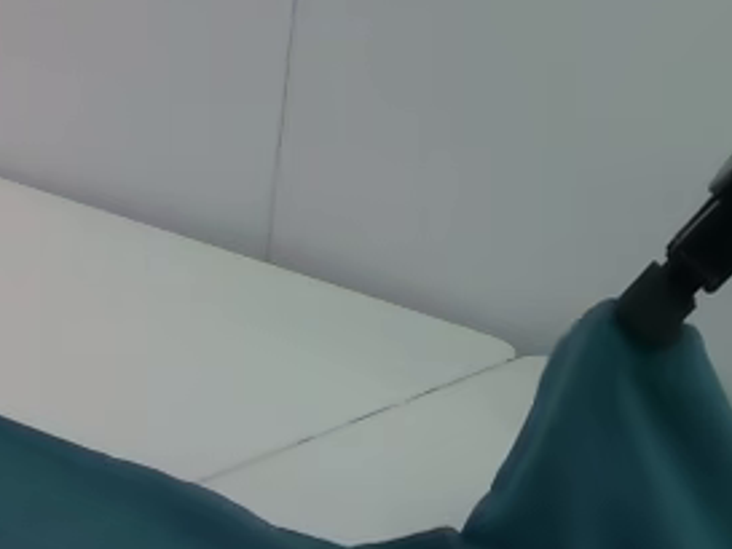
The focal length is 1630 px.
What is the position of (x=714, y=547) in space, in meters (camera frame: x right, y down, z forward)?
(0.112, 0.088, 0.518)

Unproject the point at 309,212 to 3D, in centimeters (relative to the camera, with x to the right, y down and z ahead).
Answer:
(-3.3, -3.6, 94.9)

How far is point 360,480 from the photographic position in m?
0.66

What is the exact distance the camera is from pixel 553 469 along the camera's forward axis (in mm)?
533

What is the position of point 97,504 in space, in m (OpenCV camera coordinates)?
(-0.095, 0.082, 0.590)

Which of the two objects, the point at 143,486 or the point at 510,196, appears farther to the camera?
the point at 510,196

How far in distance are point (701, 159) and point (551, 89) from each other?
0.09 meters

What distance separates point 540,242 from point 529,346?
0.191ft

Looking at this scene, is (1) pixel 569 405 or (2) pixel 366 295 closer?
(1) pixel 569 405

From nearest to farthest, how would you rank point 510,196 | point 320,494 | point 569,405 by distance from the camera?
point 569,405 < point 320,494 < point 510,196

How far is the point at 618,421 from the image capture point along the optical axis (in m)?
0.52

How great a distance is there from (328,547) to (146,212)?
0.47 metres

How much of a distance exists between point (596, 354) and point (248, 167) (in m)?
0.47

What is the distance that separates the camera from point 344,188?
935 mm

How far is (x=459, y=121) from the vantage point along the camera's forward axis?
892 mm

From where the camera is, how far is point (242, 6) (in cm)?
95.0

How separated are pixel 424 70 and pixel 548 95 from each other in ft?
0.25

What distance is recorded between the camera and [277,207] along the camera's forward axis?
960mm

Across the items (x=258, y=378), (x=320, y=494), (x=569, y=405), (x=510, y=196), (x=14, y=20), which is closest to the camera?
(x=569, y=405)

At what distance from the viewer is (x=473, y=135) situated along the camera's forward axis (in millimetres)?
888

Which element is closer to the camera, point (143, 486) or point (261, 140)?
point (143, 486)

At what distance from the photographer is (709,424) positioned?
0.52m

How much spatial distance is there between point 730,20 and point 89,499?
0.41m
